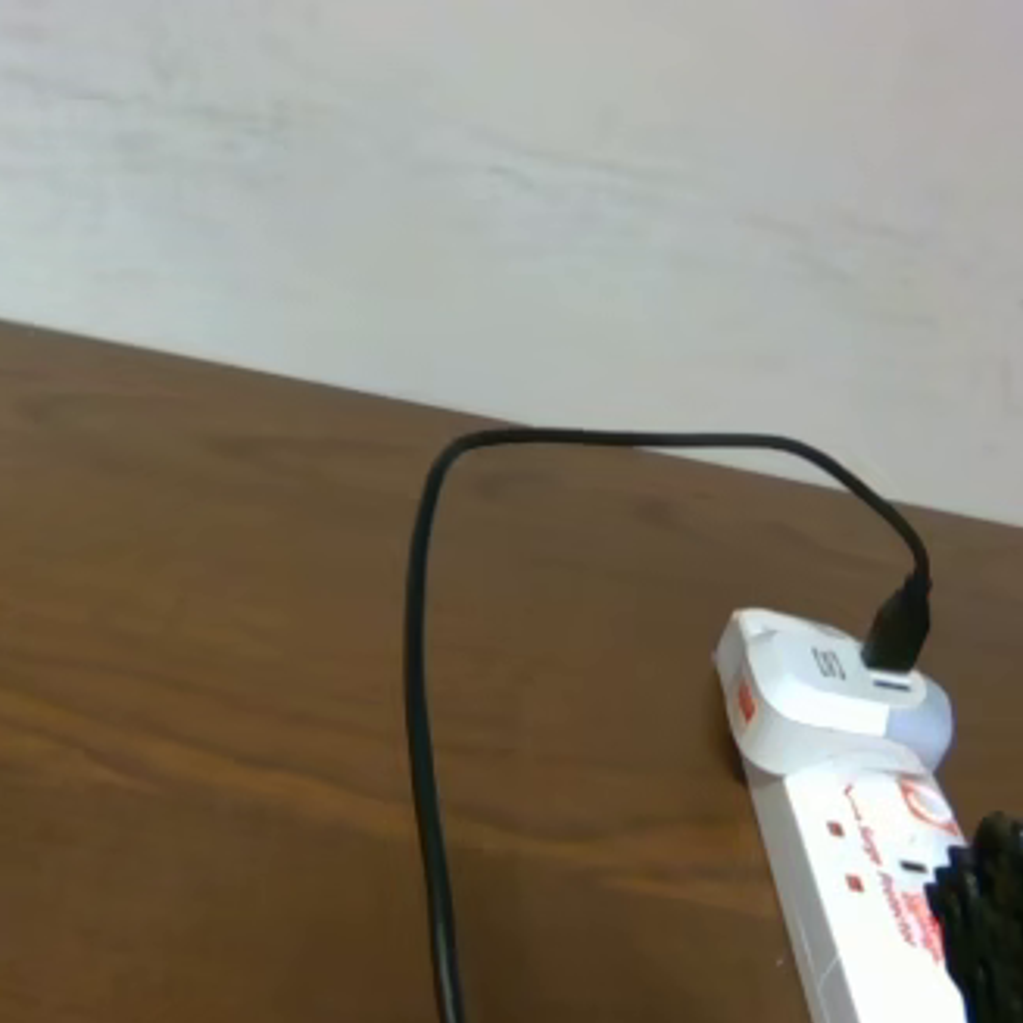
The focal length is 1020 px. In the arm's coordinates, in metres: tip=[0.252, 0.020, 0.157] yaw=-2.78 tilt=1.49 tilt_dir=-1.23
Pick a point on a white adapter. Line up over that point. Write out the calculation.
White adapter: at (840, 728)
Where the gripper would land: below the picture
Error right in the picture ≈ 0.155 m
Error up in the picture ≈ 0.197 m
Picture right, in the arm's axes = (cos(yaw), sin(yaw)) = (cos(-2.78), sin(-2.78)) = (-0.935, -0.354)
Picture up, in the arm's axes = (-sin(yaw), cos(yaw)) = (0.354, -0.935)
Move = error right × picture right + error up × picture up = 0.155 × (-0.935, -0.354) + 0.197 × (0.354, -0.935) = (-0.075, -0.239) m
Target = tip + move = (0.252, 0.020) + (-0.075, -0.239) = (0.177, -0.219) m
Distance to move = √((-0.075)² + (-0.239)²) = 0.250 m
Lined up to begin with (within 0.02 m)? 0.250 ≥ 0.02, so no
